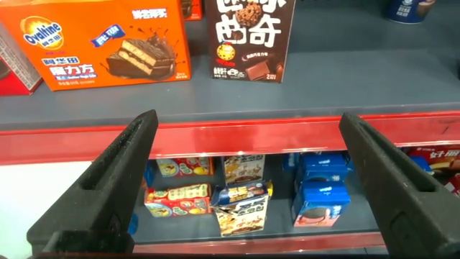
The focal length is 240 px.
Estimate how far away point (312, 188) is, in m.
0.515
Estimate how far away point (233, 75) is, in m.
0.298
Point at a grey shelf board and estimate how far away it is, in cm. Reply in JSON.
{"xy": [371, 65], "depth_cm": 32.5}
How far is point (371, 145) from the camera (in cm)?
9.7
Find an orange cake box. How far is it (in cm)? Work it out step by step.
Position in the image: (96, 43)
Opposite edges: (19, 45), (187, 45)
Span in the image = 187 − 19 = 168 px
Real span ≈ 17.5 cm
Depth = focal length × real span / span in the image = 240 × 17.5 / 168 = 25.0 cm
